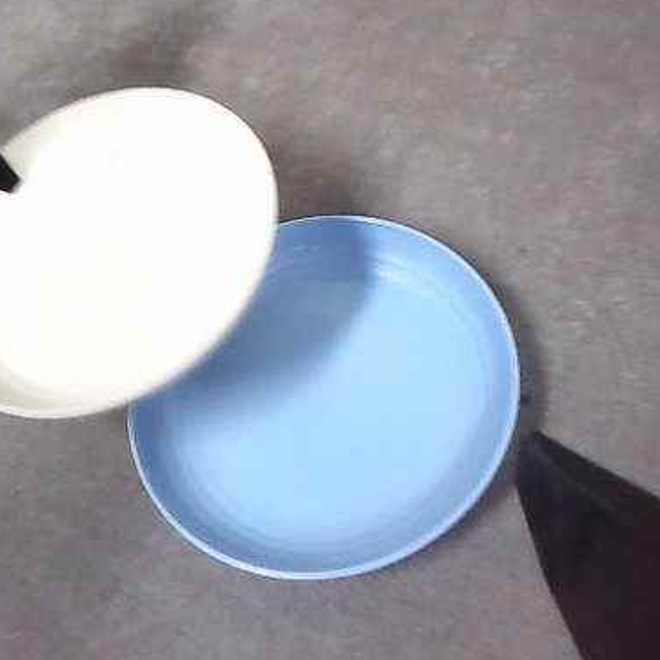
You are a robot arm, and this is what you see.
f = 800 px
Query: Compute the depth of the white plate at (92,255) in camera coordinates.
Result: Approximately 17.4 inches.
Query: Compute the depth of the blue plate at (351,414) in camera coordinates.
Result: Approximately 16.0 inches.
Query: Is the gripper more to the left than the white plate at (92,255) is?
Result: no
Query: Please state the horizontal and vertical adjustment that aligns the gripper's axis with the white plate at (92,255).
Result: 2.8 inches left, 3.2 inches down.
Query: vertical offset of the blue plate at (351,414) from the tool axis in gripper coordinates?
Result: 5.7 inches down.
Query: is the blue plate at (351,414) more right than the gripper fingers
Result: yes
